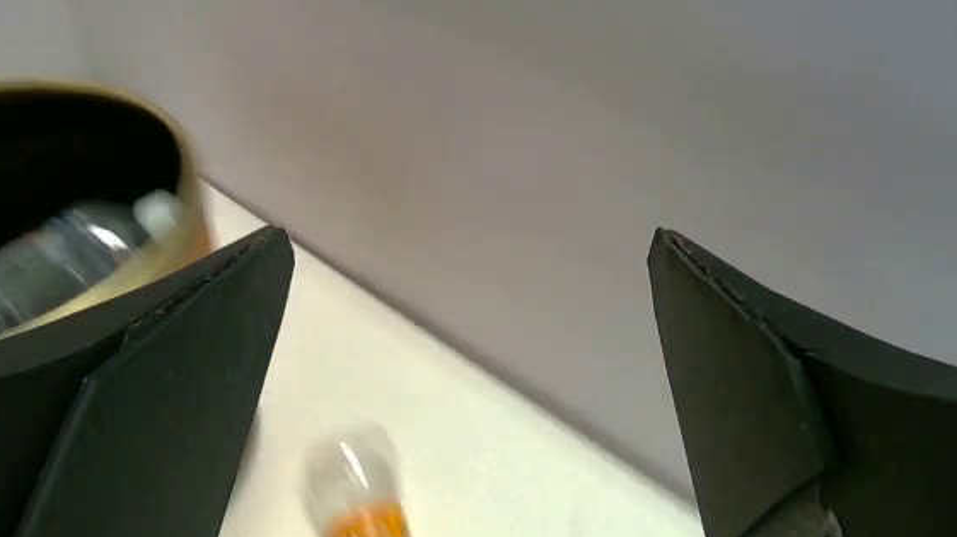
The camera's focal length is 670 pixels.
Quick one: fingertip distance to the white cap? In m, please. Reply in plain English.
The gap is 0.357 m.
